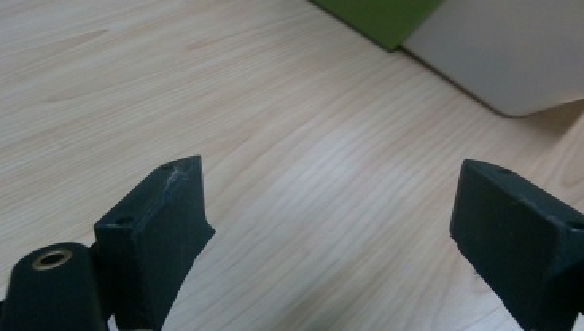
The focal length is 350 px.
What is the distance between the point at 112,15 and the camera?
0.863ft

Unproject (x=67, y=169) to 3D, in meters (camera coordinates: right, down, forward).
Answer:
(-0.114, 0.002, 0.177)

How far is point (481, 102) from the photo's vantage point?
0.221 m

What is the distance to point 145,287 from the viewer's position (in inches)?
2.64

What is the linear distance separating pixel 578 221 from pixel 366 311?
0.095 meters

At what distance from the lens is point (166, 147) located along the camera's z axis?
0.618 ft

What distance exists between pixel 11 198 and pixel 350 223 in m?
0.162

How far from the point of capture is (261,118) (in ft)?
0.668

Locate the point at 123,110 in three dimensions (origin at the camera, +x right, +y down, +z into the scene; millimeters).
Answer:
(-99, -32, 203)

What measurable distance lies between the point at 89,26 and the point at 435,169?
0.843ft

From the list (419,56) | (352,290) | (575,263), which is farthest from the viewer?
(419,56)

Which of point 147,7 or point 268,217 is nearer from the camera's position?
point 268,217

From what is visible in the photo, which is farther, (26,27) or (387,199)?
(26,27)

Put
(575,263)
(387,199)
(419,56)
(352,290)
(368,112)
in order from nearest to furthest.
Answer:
(575,263) → (352,290) → (387,199) → (368,112) → (419,56)

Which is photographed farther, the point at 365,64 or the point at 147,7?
the point at 147,7

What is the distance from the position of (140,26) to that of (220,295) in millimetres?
209

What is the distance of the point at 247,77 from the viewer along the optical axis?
0.225 metres

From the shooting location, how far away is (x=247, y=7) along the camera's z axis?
0.910 ft

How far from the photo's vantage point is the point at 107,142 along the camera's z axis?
18.9cm

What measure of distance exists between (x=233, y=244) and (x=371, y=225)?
0.216ft

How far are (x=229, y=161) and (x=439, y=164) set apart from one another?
115 millimetres

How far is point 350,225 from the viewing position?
0.165 metres

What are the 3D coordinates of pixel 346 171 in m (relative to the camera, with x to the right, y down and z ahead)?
(0.029, 0.003, 0.184)
